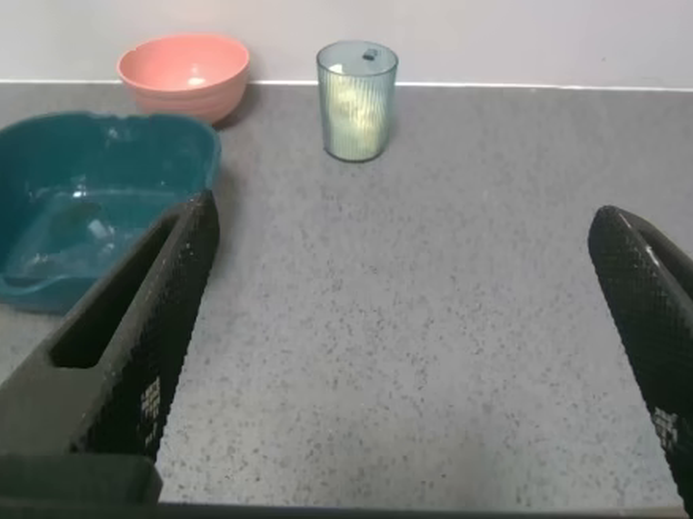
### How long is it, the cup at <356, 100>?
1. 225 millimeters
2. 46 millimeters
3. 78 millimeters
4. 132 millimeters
4

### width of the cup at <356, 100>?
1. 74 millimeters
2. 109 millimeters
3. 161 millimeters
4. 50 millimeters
1

